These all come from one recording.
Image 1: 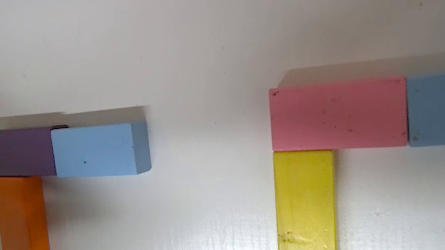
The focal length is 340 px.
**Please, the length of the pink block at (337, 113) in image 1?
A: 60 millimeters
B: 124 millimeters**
A

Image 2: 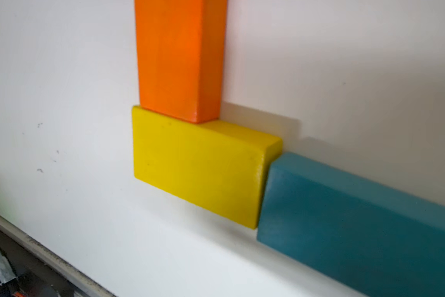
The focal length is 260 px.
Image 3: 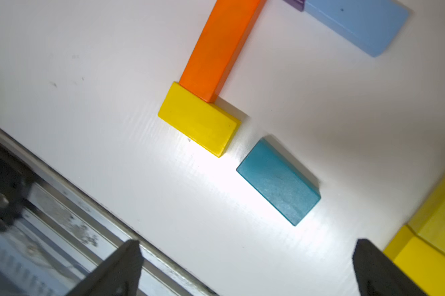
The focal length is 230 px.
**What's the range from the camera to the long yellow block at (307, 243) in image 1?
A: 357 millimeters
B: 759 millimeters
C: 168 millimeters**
C

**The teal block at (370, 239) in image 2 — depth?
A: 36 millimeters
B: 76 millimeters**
B

